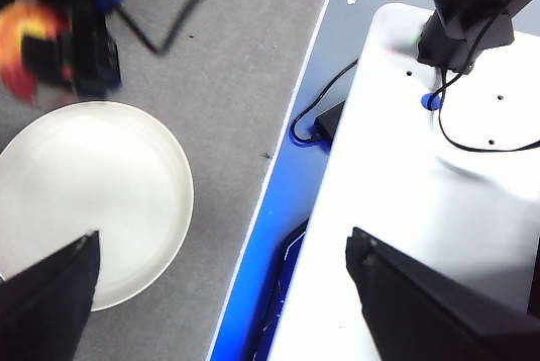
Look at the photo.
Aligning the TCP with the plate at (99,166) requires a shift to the left.
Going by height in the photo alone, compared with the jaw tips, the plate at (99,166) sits higher.
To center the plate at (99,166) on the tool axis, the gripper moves 5.0 in to the left and 4.1 in down.
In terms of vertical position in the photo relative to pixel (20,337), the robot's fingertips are further up.
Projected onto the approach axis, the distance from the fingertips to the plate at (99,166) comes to 12.3 in.
